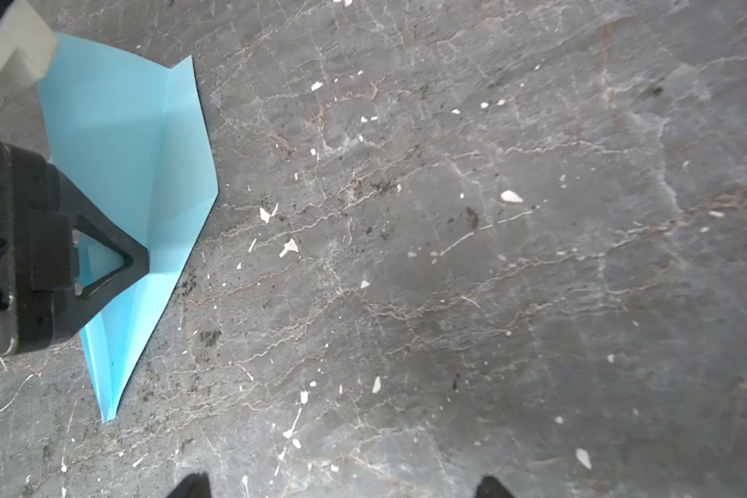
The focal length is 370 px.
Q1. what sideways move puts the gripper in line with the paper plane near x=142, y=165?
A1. Left: 12.0 cm

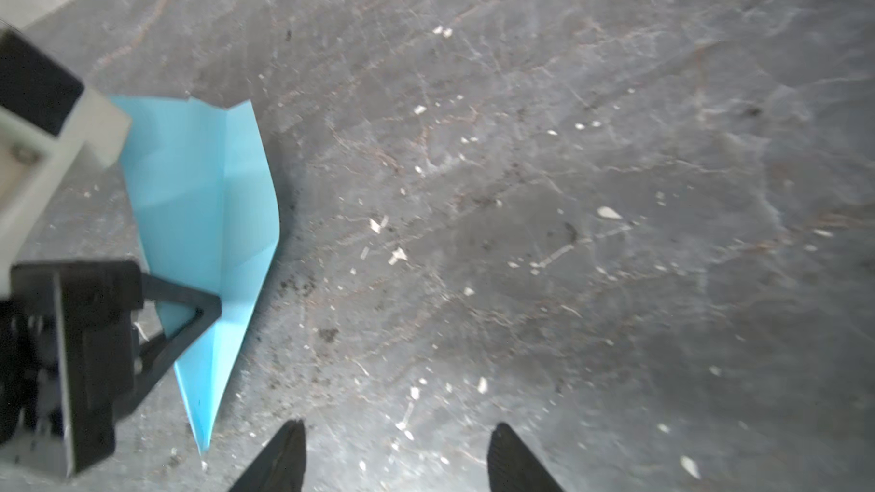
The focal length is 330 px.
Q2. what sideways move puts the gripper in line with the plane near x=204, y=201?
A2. Left: 11.6 cm

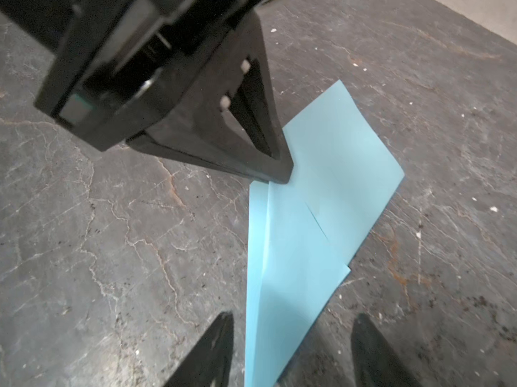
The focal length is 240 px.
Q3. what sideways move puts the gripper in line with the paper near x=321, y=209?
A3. Right: 2.2 cm

